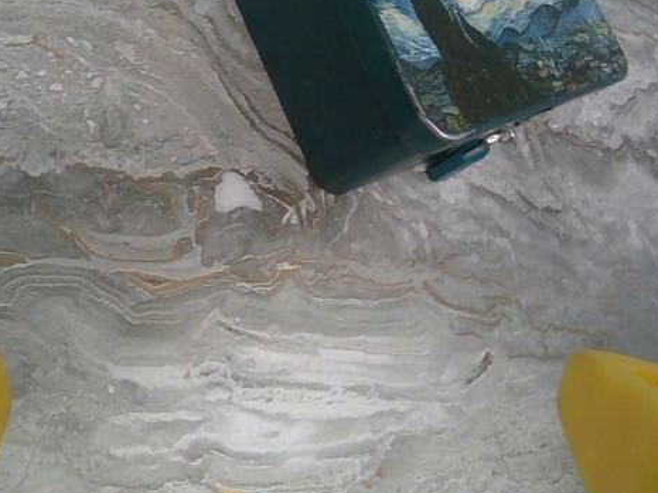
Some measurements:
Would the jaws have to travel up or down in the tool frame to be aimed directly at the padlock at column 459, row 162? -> down
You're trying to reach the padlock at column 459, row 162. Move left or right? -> right
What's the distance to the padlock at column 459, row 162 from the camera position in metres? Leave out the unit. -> 0.285
